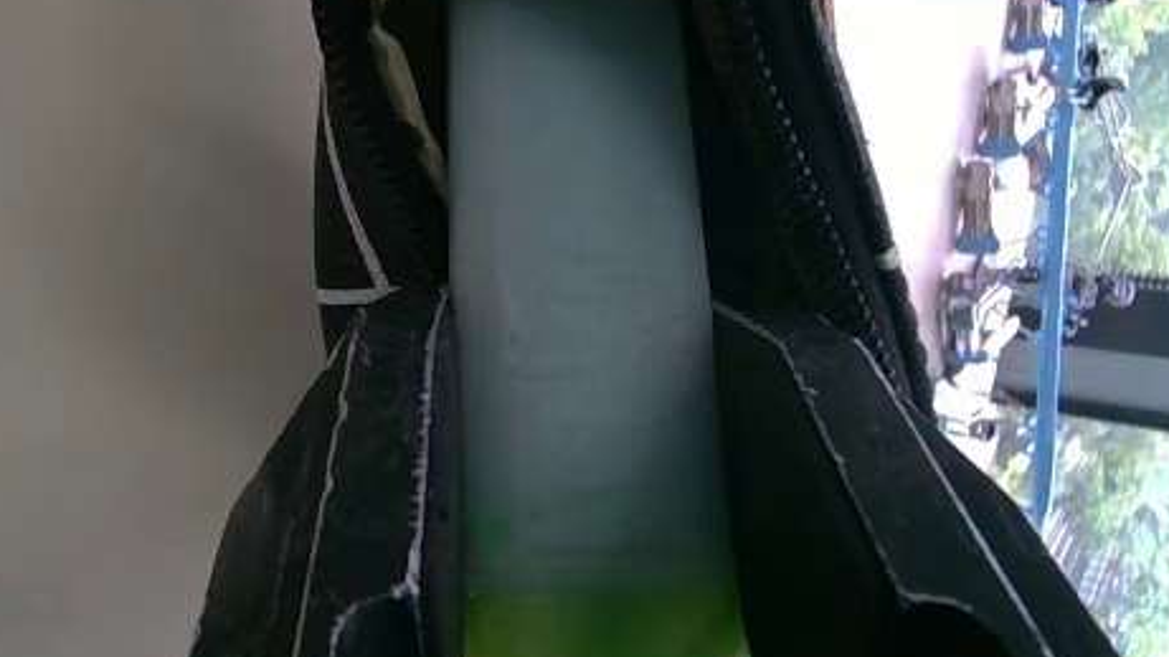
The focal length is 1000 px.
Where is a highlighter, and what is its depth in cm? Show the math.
Pixel: (587, 313)
Edges: (461, 359), (712, 354)
Size in the image = sqrt((712 - 461)^2 + (359 - 354)^2) = 251 px
True size ≈ 2.1 cm
Depth = focal length * true size / size in the image = 1000 * 2.1 / 251 = 8.4 cm
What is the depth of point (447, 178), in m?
0.10
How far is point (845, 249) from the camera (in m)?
0.09
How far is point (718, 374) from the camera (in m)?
0.09
